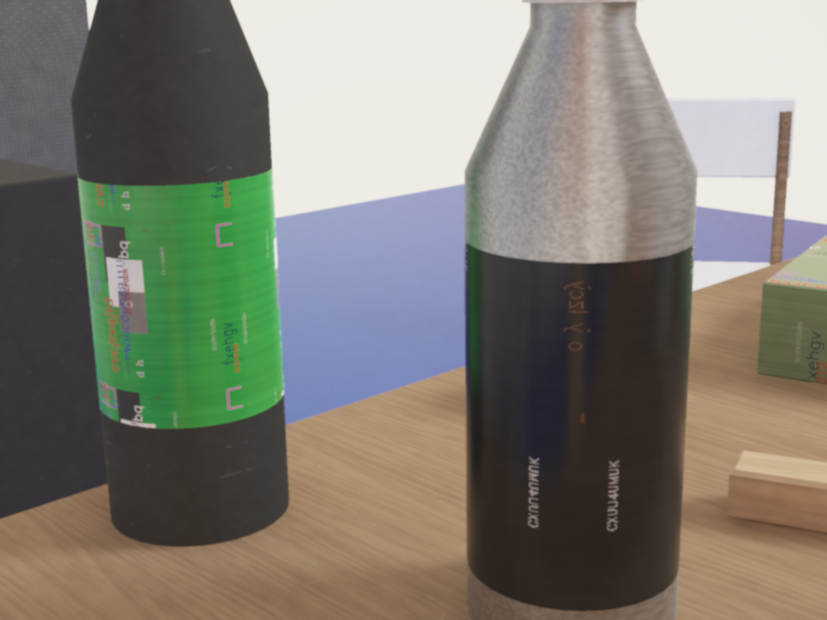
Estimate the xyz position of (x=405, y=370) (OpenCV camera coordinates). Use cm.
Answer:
(-2.5, 18.2, 348.5)

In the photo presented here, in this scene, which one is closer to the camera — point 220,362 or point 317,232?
point 220,362

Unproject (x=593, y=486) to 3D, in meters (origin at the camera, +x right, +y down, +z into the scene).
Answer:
(0.044, 0.044, 0.287)

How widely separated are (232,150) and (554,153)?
0.370 feet

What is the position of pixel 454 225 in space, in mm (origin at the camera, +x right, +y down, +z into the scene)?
(197, -408, 5590)

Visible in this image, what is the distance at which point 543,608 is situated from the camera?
0.298m

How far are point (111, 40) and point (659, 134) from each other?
16.1 centimetres

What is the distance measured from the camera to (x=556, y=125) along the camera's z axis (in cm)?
27.1

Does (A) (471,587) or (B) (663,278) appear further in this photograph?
(A) (471,587)

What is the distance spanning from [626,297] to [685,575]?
11.1 cm

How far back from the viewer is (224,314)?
0.352 metres

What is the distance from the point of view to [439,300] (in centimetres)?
426.1

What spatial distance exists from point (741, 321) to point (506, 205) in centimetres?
35.5

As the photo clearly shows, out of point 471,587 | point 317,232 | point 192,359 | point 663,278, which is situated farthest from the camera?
point 317,232

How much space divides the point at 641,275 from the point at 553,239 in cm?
2.3

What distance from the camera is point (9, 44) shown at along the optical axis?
3194 mm

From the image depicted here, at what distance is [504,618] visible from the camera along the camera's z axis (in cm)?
30.6

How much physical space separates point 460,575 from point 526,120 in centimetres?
14.3

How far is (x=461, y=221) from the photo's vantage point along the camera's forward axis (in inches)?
223.17

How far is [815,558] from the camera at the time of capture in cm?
35.2

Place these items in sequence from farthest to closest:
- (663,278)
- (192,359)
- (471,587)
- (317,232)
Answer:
(317,232) > (192,359) > (471,587) > (663,278)

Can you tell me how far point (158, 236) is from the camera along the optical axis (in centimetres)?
34.0

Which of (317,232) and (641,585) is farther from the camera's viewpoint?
(317,232)
